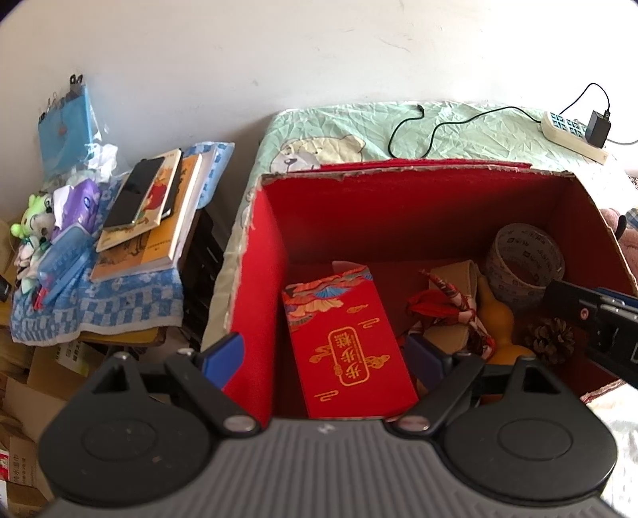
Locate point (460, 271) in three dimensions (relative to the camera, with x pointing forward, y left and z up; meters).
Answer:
(0.247, -0.122, -0.008)

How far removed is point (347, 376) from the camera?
0.20 meters

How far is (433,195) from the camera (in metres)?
0.23

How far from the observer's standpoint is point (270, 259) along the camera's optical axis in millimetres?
236

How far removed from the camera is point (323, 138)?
0.47m

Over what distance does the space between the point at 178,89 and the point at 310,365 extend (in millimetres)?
627

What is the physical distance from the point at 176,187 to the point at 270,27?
1.157 feet

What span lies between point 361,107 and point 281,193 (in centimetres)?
40.3

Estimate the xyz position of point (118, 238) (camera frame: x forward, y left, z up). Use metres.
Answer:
(0.381, 0.327, 0.038)

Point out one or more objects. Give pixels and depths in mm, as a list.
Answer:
- red envelope (350,339): 222 mm
- blue checked cloth (100,307): 345 mm
- pine cone (550,339): 201 mm
- dark phone (134,193): 420 mm
- red box (255,287): 198 mm

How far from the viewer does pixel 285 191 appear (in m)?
0.23

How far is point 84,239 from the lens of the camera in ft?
1.39

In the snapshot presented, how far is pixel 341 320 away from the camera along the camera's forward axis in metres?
0.23

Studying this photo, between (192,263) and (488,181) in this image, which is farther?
(192,263)

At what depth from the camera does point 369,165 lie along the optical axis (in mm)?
217

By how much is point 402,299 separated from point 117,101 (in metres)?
0.74

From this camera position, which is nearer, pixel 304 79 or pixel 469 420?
pixel 469 420

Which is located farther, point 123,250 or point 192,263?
point 192,263
